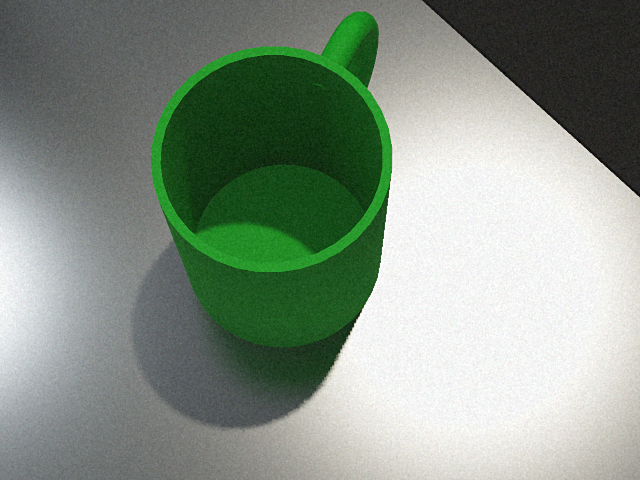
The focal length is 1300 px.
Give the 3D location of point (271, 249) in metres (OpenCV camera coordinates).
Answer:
(-0.018, 0.004, 0.488)

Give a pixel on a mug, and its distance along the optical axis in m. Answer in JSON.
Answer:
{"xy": [279, 185], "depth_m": 0.496}

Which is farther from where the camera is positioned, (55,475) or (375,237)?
(55,475)

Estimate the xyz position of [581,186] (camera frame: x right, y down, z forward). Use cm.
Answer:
(10.0, -2.1, 49.9)

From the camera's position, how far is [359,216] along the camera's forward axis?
0.492 meters

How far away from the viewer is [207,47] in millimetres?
518

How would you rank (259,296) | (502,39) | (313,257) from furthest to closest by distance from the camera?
(502,39), (259,296), (313,257)

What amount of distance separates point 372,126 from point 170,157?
0.065m

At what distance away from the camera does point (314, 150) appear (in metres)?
0.478

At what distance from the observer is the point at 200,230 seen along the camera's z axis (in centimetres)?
49.1

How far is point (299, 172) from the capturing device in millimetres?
498

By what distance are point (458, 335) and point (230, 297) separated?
0.328 feet

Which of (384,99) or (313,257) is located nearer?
(313,257)

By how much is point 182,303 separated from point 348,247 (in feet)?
0.380

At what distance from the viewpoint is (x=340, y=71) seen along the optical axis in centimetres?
40.5

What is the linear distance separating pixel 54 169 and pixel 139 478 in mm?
124

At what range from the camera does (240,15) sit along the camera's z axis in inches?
20.56

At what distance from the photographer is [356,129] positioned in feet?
1.415
